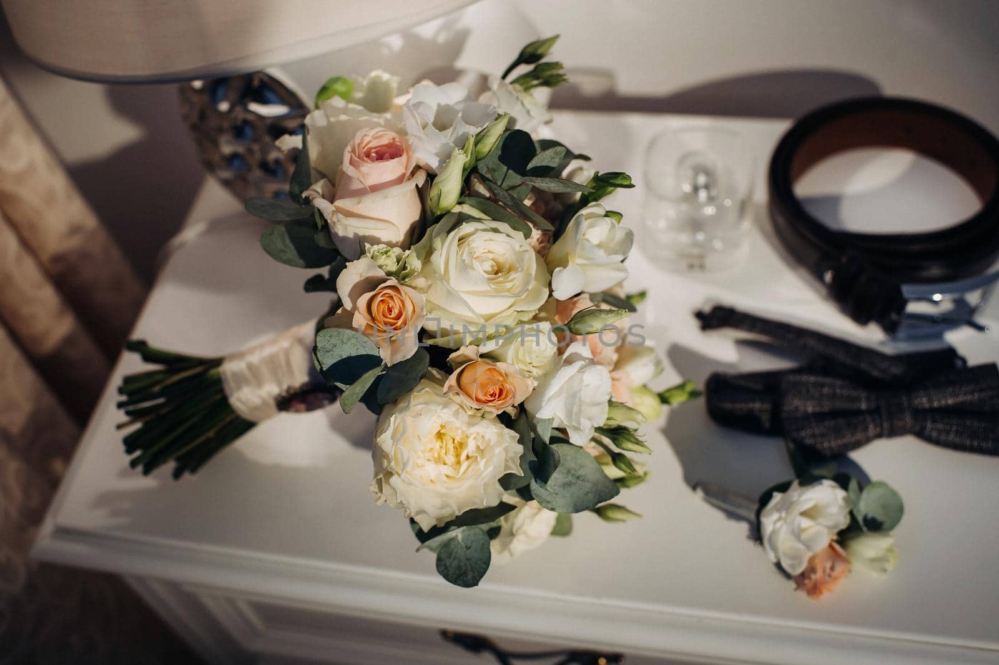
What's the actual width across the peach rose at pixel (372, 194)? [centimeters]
5.3
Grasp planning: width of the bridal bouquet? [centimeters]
25.9
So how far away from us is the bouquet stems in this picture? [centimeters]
67.0
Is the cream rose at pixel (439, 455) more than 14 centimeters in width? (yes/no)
no
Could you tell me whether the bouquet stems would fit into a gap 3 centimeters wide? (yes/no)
no
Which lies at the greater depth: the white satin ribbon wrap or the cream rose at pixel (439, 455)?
white satin ribbon wrap
